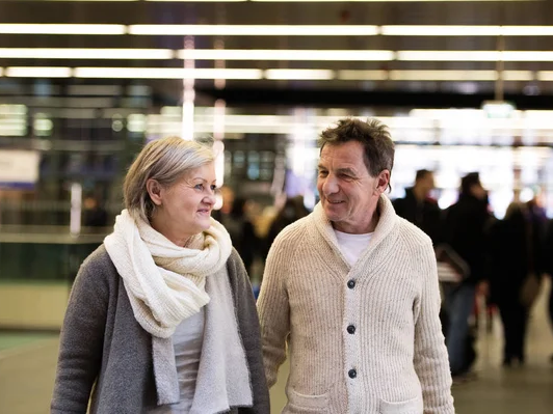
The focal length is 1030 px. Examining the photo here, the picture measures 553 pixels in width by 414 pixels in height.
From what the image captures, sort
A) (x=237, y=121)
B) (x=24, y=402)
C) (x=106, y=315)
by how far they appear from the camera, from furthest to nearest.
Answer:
1. (x=237, y=121)
2. (x=24, y=402)
3. (x=106, y=315)

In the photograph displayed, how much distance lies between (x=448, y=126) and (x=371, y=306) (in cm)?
1971

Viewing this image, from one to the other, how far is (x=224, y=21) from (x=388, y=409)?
25.9ft

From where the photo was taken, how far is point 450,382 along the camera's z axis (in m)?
3.09

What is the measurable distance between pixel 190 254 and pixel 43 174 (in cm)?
1123

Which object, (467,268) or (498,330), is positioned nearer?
(467,268)

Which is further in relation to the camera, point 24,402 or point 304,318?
point 24,402

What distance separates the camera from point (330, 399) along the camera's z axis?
2.82 meters

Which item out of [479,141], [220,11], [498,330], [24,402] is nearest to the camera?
[24,402]

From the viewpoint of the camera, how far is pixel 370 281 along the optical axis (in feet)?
9.56

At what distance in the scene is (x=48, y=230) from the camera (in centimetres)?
1396

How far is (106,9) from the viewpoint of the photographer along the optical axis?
992cm

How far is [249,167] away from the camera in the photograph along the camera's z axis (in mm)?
29856

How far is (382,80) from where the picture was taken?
15141mm

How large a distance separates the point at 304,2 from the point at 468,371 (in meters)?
3.56

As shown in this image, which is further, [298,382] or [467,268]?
[467,268]

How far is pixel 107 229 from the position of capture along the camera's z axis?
46.0 ft

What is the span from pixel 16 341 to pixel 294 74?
17.9ft

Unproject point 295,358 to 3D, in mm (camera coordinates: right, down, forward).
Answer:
(55, 431, 2938)

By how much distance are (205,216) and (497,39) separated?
354 inches

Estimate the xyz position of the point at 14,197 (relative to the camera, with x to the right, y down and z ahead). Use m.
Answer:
(-3.40, -0.12, 13.38)

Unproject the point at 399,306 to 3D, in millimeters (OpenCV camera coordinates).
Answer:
(346, 281, 2912)

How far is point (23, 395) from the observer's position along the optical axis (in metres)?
7.89
